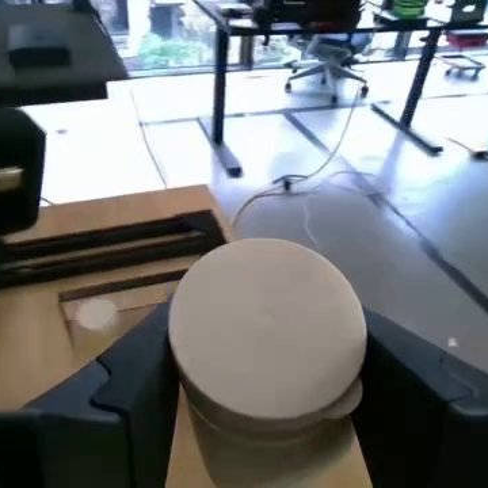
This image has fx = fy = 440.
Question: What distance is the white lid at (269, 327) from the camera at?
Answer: 8.3 cm

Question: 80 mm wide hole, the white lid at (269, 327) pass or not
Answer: yes

